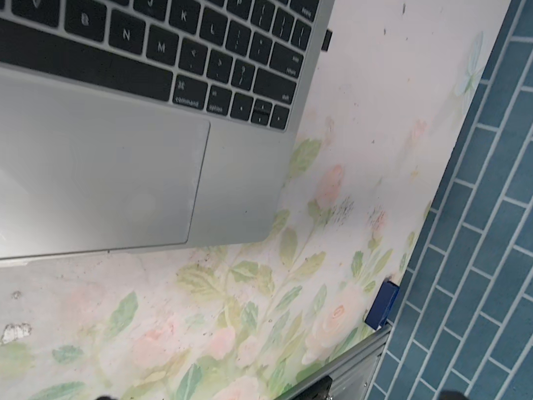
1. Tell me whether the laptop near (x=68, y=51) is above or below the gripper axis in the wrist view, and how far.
0.081m up.
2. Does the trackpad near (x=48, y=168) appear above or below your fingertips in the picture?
Above.
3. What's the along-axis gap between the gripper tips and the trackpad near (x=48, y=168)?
Approximately 0.098m.
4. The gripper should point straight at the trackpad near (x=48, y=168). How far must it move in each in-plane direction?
0.118m left, then 0.030m up.
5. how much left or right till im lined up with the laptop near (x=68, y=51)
0.099m left.
